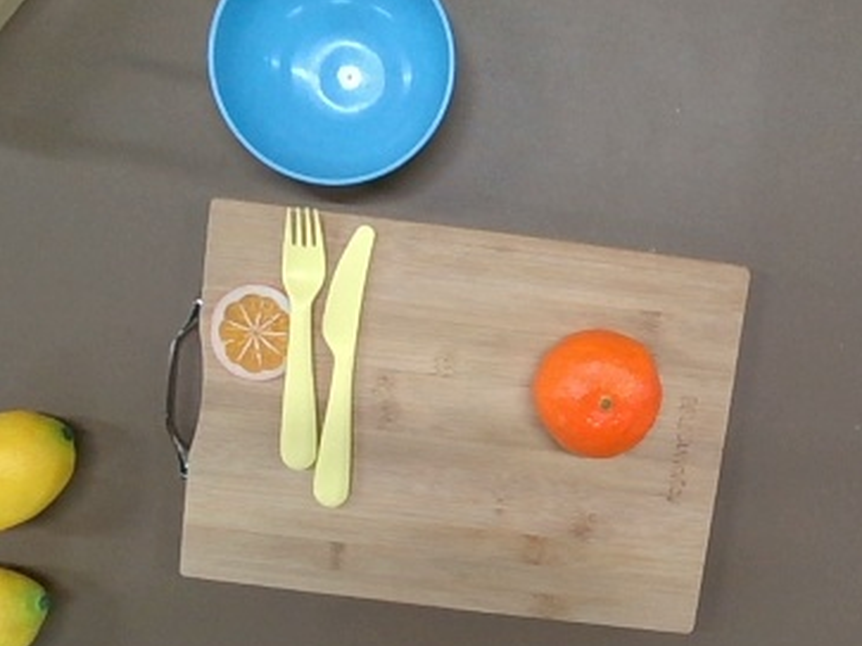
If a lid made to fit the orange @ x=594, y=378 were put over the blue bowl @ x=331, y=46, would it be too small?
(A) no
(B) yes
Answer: (B) yes
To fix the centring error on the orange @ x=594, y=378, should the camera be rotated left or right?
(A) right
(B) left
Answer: (A) right
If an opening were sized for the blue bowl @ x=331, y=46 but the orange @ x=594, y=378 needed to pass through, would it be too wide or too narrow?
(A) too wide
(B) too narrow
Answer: (A) too wide
